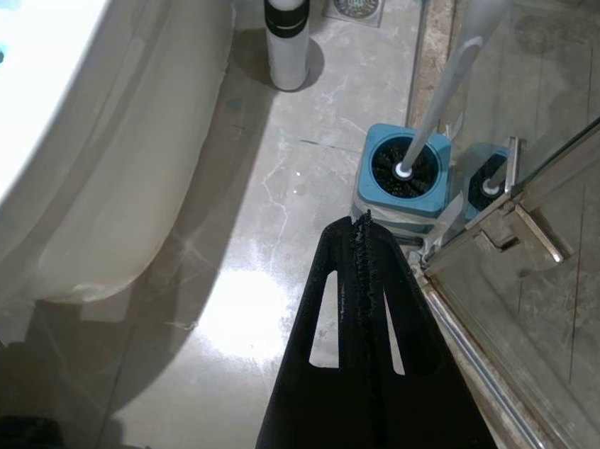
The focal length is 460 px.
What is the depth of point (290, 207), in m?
0.699
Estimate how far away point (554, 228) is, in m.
0.330
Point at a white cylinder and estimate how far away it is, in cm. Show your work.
Position in the image: (295, 32)
Opposite edges: (267, 45), (308, 44)
Size in the image = sqrt((308 - 267)^2 + (45 - 44)^2) = 41 px
True size ≈ 5.8 cm
Distance from the camera = focal length * true size / size in the image = 460 * 5.8 / 41 = 65.1 cm
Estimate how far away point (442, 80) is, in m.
0.378
